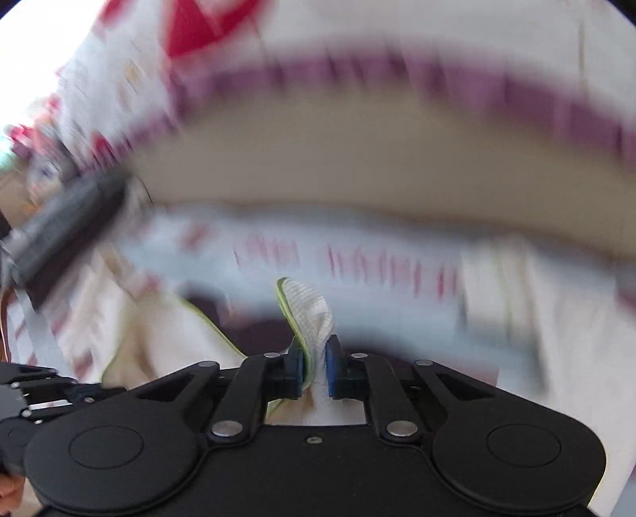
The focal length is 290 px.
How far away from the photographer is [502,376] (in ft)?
0.556

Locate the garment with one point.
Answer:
(310, 306)

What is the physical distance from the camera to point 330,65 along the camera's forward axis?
0.236 meters

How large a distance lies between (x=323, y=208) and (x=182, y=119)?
26.6 cm

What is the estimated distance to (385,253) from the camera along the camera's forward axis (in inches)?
11.78

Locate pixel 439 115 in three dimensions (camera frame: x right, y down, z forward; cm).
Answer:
(11.8, -14.7, 22.9)

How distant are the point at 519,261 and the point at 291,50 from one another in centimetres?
31.1

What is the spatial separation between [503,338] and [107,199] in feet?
2.420

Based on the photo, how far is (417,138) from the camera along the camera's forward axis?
259 mm

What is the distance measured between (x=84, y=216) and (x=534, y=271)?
767 mm

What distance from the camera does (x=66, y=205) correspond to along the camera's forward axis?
0.461 metres

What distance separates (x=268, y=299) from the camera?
0.981 feet

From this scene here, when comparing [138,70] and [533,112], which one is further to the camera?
[138,70]

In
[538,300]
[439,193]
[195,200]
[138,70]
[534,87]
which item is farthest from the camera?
[195,200]

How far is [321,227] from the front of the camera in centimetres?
36.0

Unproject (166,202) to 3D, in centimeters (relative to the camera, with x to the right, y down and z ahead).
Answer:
(-32.5, -15.9, 59.4)

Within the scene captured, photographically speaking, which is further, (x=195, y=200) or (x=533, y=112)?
(x=195, y=200)

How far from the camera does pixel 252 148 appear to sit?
0.373 metres
